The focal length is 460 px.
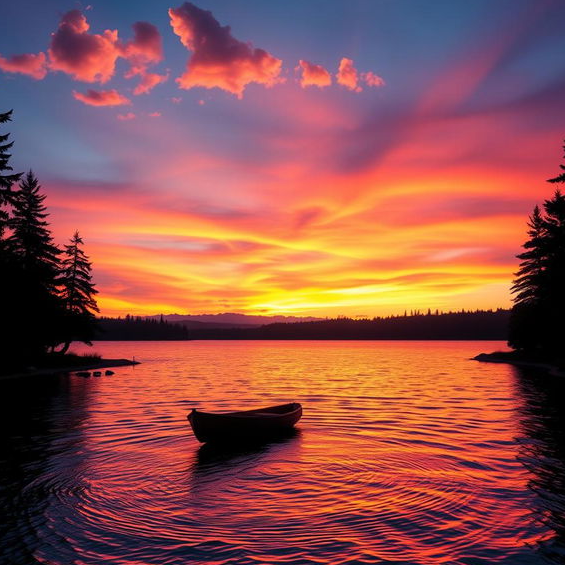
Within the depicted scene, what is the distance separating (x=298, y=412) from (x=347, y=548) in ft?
45.7

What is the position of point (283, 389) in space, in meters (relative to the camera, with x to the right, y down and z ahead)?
(0.09, 10.46, 44.90)

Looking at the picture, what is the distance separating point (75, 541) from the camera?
10035 millimetres

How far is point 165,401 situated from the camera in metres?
34.9

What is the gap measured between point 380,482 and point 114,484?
822 cm

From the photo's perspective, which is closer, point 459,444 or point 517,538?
point 517,538

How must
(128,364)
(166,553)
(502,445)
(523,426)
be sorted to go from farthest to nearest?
(128,364) > (523,426) > (502,445) > (166,553)

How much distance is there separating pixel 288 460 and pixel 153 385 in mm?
32820

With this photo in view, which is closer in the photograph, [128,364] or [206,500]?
[206,500]

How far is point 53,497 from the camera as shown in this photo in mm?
13019

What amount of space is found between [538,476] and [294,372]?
5384cm

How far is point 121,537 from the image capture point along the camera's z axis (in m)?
10.2

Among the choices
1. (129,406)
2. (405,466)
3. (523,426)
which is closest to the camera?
(405,466)

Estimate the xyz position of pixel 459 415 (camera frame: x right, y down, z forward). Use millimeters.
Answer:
(10761, 8103, 28088)

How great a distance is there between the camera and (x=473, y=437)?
21703 mm

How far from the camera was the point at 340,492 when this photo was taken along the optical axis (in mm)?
13402

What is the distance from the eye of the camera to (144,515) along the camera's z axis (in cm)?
1155

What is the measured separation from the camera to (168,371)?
224 ft

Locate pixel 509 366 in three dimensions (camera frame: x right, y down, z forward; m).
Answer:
(34.30, 12.73, 69.76)

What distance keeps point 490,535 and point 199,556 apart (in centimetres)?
644

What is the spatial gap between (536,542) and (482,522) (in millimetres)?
1309

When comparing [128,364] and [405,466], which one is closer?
[405,466]

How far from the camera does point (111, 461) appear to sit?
17059 mm
